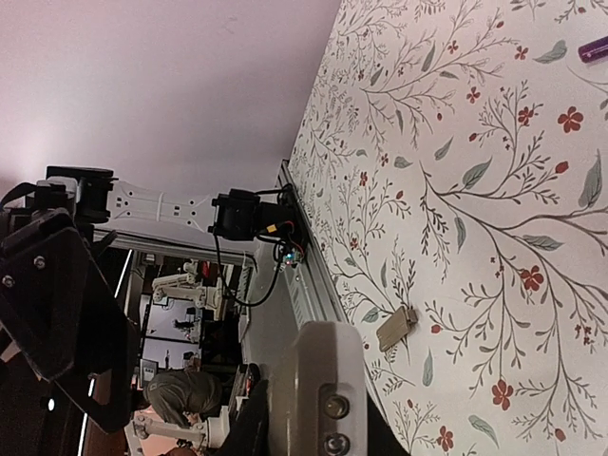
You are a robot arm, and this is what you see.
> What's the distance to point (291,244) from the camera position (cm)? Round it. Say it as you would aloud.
Fifty-six centimetres.
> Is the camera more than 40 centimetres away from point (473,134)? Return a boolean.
False
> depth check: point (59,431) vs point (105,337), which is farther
Point (59,431).
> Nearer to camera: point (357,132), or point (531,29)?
Point (531,29).
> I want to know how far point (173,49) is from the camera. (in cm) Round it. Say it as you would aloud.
Fifty-eight centimetres.
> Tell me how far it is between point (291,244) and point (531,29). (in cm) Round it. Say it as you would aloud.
Forty-seven centimetres.
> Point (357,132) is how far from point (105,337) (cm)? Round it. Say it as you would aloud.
Thirty-six centimetres.
